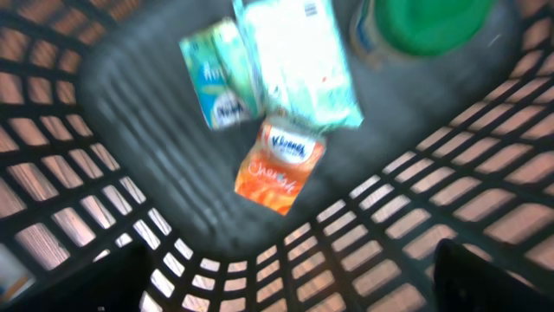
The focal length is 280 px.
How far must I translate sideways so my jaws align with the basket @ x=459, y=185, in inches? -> right 4.6 inches
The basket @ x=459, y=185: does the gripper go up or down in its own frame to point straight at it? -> down
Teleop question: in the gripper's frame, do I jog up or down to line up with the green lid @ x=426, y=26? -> up
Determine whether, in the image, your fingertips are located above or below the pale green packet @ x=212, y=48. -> below
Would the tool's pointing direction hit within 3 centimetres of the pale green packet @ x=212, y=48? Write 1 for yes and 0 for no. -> 0
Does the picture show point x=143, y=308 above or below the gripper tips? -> below
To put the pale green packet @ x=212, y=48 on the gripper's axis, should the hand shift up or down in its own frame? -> up
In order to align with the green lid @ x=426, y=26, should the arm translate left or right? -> right
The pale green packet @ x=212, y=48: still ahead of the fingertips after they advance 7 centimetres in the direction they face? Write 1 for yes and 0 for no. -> 1
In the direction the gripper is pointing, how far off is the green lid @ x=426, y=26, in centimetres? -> 11.8 centimetres
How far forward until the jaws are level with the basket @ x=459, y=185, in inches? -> 3.3 inches
